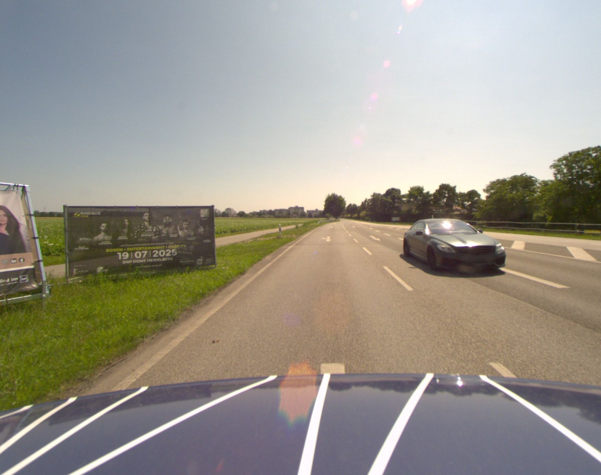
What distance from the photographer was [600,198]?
44243 millimetres

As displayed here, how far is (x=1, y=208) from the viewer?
18.8ft

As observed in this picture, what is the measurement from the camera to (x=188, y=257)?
29.5 feet

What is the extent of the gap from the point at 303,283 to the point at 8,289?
5435mm

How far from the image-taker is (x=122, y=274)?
27.5 feet

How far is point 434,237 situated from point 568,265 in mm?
3979

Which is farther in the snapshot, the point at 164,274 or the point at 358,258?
the point at 358,258

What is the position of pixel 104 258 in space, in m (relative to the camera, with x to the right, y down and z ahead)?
(-4.87, 0.50, 8.20)

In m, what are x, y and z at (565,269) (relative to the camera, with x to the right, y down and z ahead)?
(7.57, 0.93, 8.04)

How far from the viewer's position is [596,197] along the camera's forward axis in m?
44.6

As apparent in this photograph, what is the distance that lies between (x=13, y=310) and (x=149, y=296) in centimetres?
205

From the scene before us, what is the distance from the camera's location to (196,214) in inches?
352

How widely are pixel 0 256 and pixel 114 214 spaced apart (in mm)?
2805

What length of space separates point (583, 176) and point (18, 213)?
64606 mm

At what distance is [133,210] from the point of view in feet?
27.5

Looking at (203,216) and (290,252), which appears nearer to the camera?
(203,216)

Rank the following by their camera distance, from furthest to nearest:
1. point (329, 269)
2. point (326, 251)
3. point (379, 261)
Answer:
point (326, 251)
point (379, 261)
point (329, 269)

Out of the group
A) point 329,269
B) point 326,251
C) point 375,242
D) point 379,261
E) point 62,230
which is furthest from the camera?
point 375,242

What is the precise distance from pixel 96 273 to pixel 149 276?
116 centimetres

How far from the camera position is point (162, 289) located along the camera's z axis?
24.9 ft

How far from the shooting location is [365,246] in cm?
1623

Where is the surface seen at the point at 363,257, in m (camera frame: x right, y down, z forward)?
(2.60, 0.79, 12.03)

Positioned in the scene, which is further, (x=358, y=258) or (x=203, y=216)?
(x=358, y=258)
